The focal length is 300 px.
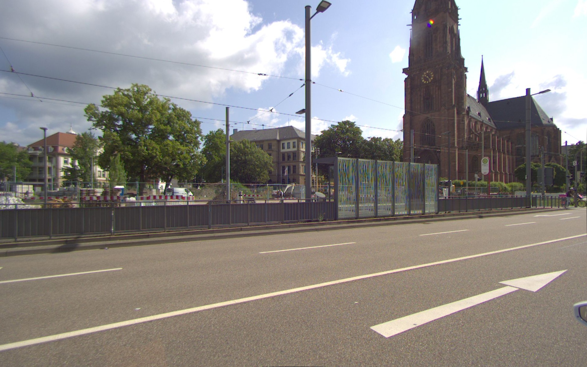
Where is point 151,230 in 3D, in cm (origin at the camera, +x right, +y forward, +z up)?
(-444, 929, -133)

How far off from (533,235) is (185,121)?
59894 millimetres

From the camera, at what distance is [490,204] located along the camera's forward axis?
65.6ft

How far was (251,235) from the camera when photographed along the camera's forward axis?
9.95 m

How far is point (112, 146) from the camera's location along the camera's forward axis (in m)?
53.2

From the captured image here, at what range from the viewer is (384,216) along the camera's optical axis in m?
14.6

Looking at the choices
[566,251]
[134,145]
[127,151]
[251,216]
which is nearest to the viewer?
[566,251]

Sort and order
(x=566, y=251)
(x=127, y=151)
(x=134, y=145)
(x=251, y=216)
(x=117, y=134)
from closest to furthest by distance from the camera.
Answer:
(x=566, y=251), (x=251, y=216), (x=127, y=151), (x=134, y=145), (x=117, y=134)

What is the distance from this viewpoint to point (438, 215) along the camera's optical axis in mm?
16310

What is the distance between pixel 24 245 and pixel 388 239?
9494 millimetres

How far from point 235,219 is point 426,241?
634cm

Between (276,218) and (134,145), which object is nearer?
(276,218)

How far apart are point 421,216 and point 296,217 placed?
7454 millimetres

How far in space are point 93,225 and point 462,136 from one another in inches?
3415

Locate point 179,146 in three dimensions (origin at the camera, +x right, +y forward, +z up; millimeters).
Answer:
(-21452, 55804, 6952)

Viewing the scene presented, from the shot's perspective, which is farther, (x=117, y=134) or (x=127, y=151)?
(x=117, y=134)

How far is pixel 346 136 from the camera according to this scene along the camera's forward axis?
76403 millimetres

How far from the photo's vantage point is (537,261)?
6.09 m

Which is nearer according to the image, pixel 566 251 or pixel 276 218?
pixel 566 251

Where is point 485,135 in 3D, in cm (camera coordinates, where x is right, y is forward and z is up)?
(4870, 7738, 1243)

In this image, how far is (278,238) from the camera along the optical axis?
9.25 m

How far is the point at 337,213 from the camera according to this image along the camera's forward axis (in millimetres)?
13369

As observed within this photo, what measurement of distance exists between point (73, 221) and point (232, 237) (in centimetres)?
439
